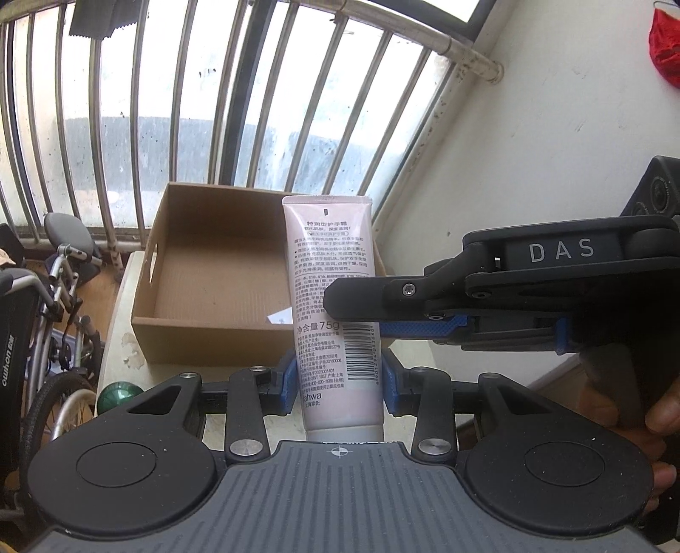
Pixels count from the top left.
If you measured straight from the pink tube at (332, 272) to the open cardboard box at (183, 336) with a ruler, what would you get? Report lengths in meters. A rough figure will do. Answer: 0.24 meters.
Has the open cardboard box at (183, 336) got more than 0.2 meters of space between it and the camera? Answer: Yes.
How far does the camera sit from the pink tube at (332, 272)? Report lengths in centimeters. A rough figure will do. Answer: 13 centimeters.
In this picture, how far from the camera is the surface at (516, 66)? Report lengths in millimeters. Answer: 533 millimeters.
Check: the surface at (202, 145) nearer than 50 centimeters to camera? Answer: No.
